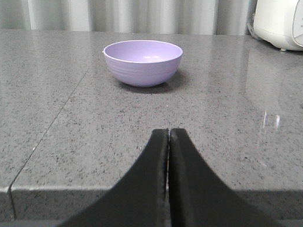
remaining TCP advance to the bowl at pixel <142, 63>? About 30.8 centimetres.
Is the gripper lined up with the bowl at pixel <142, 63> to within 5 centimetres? No.
